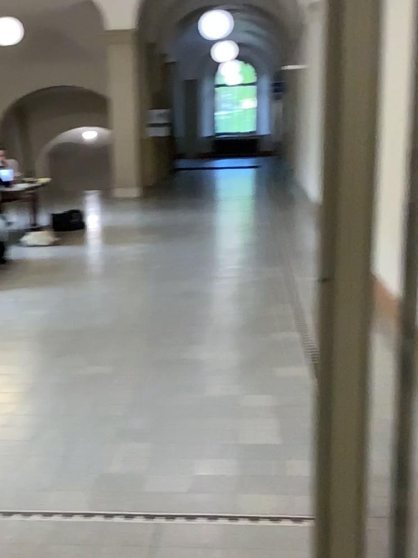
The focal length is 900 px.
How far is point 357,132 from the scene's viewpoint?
6.67 feet

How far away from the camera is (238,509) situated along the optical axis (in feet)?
11.4

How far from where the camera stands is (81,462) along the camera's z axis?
13.1 ft

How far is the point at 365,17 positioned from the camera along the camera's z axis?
2.00 meters

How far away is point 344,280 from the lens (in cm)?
209

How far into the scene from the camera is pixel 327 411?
2.17 metres

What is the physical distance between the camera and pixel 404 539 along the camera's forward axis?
2401 mm

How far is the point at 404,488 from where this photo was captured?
7.66 feet
